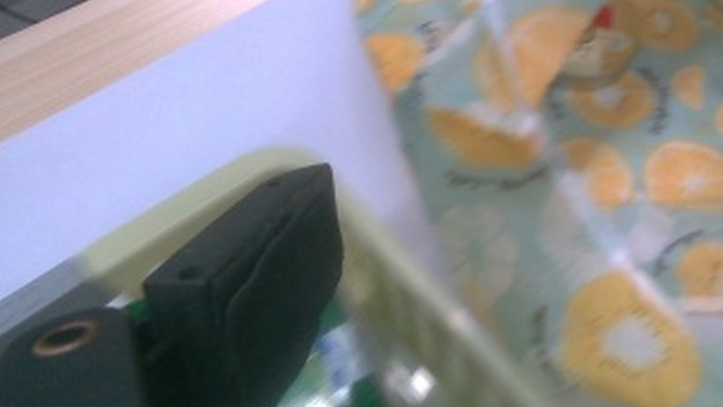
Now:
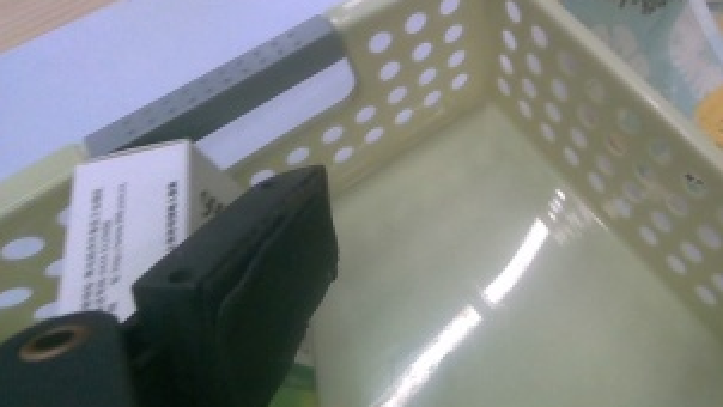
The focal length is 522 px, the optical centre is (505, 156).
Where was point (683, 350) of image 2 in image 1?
out of view
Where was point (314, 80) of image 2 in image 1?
hidden
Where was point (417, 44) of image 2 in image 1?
hidden
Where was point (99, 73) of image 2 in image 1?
out of view
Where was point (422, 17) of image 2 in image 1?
hidden
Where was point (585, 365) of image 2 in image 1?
out of view
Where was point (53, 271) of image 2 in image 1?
out of view
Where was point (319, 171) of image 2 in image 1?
on the gripper
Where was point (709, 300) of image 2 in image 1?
out of view
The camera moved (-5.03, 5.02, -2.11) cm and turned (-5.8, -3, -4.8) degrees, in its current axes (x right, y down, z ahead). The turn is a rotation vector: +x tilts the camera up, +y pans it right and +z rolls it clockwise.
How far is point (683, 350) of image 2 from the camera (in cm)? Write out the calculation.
Match in image 1: out of view, so can't triangulate
Depth by eye ≈ 20.5 cm
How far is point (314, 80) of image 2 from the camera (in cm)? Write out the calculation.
Match in image 1: hidden, so can't triangulate
Depth by eye ≈ 25.8 cm
